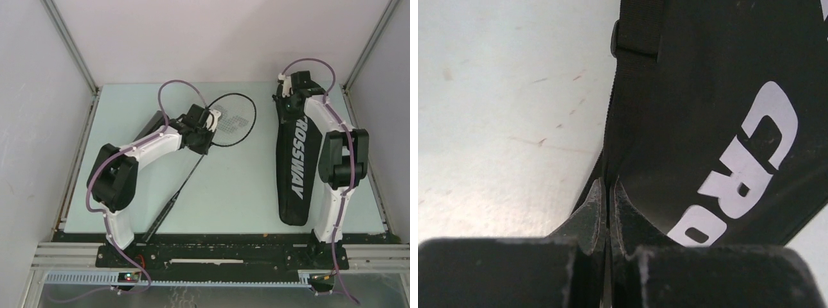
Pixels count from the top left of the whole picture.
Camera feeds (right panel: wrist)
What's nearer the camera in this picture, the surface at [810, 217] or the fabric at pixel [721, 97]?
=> fabric at pixel [721, 97]
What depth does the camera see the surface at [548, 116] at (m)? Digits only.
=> 0.217
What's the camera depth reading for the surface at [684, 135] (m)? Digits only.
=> 0.219
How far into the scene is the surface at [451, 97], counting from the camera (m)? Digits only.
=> 0.212
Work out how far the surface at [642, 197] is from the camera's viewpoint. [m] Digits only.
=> 0.233
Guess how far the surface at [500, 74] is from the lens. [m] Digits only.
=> 0.207
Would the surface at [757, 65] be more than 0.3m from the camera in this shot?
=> no
